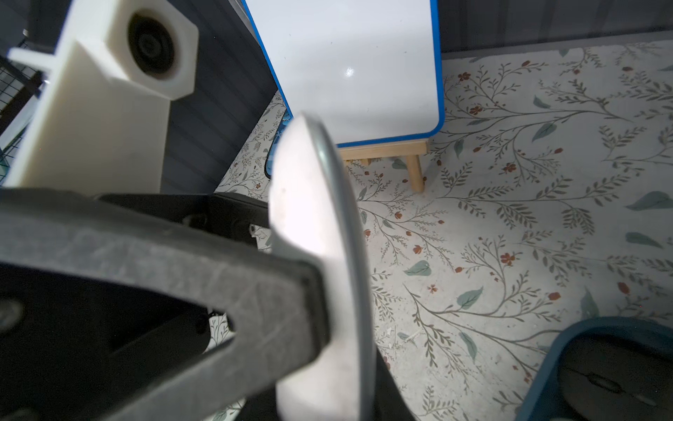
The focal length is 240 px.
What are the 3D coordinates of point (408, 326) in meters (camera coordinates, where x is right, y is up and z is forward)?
(0.100, -0.136, 0.287)

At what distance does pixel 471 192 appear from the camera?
1.035ft

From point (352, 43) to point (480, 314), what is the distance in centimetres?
31.1

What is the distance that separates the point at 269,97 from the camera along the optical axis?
0.716m

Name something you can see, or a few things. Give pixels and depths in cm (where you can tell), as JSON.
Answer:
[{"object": "blue-framed whiteboard", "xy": [350, 65], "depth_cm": 27.4}, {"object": "mouse", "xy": [313, 218]}]

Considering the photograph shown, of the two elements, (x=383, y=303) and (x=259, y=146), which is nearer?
(x=383, y=303)

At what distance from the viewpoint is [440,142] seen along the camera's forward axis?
0.370 m

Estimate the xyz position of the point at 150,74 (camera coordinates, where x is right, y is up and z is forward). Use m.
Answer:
(-0.069, 0.048, 0.092)

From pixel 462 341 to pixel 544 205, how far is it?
6.81 inches

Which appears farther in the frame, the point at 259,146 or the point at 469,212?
the point at 259,146

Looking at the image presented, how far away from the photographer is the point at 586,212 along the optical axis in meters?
0.249

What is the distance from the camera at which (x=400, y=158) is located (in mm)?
394

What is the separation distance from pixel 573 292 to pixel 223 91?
73.8 centimetres

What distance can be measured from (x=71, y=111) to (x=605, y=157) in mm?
435

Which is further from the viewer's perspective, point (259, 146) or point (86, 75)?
point (259, 146)

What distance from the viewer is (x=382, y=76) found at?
26.6 centimetres

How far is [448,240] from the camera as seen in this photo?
0.306 meters

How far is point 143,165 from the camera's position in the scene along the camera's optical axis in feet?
0.335
